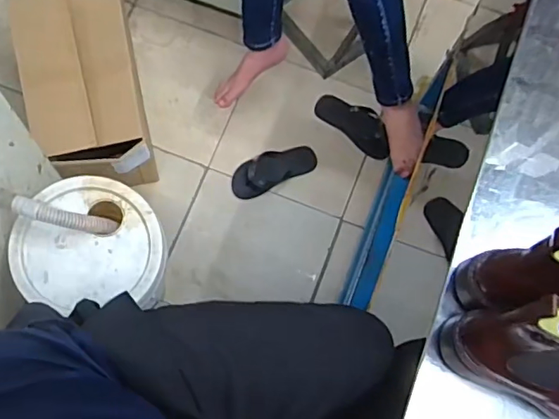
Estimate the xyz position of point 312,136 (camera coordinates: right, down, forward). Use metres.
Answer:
(0.081, -0.199, 1.536)

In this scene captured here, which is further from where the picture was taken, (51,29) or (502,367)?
(51,29)

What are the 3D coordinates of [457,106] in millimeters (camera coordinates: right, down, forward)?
(390, -219, 1250)

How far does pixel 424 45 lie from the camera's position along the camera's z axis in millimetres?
1672

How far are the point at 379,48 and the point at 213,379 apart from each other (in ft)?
2.606

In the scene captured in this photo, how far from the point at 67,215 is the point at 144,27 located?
32.40 inches

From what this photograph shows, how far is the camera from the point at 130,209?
3.267 feet

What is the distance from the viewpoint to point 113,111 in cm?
120.4

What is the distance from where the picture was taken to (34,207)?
88.5 centimetres

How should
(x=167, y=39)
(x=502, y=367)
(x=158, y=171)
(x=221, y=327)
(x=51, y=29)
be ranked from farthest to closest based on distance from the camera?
(x=167, y=39), (x=158, y=171), (x=51, y=29), (x=221, y=327), (x=502, y=367)

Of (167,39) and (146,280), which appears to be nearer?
(146,280)

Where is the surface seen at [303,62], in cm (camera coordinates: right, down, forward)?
(5.2, -40.7, 155.7)

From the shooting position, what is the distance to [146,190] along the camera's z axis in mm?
1363

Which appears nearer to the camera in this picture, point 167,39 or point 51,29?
point 51,29

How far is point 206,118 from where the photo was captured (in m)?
1.444

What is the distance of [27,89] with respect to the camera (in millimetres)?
1174

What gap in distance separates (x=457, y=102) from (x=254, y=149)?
0.502 m

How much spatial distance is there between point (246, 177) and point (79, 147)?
0.437 meters

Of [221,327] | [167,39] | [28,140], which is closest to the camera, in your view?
[221,327]

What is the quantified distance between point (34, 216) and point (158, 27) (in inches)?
33.61

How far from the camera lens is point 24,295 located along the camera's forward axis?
0.898 meters

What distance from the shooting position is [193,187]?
54.27 inches

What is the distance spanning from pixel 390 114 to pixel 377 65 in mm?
191
